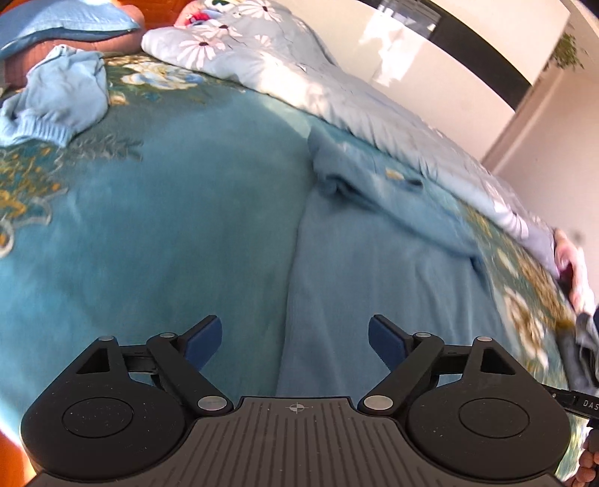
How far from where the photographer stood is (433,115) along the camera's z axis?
5.246 feet

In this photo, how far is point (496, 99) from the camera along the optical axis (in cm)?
138.2

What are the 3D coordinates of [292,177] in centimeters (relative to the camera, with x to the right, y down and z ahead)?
(-0.5, -9.9, 34.0)

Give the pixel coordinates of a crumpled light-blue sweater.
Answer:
(60, 97)

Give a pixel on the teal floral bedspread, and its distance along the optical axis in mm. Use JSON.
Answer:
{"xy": [131, 224], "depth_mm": 187}

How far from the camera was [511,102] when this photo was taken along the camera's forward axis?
1.360 m

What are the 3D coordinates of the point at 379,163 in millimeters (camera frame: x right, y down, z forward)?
(170, -192, 534)

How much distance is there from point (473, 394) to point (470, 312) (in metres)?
0.299

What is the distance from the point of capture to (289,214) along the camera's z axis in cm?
28.3

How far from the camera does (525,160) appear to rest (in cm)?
234.3

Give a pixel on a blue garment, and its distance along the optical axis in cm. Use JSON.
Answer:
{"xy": [374, 270], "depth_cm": 27.6}

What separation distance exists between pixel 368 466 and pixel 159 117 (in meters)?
0.417

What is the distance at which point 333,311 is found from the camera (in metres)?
0.217

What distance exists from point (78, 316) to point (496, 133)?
2.359 meters

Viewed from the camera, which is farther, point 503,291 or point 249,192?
point 503,291

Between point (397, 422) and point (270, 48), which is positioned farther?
point (270, 48)

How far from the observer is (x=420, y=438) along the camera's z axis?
46 mm

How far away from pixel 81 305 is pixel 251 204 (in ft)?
0.593

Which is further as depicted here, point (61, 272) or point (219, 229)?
point (219, 229)

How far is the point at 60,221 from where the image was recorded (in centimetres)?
15.4
